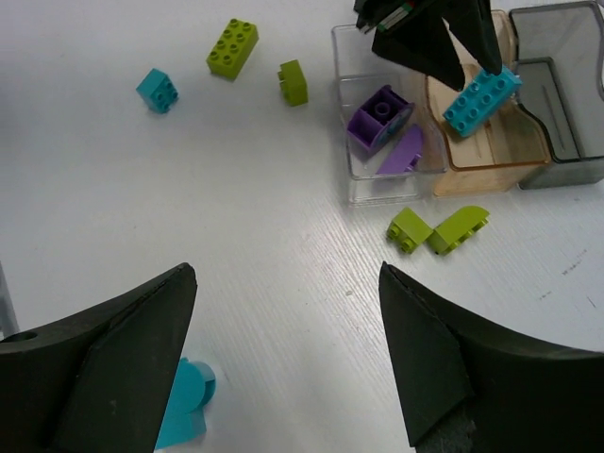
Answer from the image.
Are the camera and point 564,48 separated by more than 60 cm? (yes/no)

no

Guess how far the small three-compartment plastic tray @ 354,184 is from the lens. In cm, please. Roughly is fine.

31 cm

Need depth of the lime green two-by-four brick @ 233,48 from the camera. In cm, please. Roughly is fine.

40 cm

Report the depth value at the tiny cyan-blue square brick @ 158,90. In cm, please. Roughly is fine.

38 cm

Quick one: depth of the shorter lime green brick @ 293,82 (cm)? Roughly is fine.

37 cm

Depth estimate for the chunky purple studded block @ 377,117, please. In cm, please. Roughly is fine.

34 cm

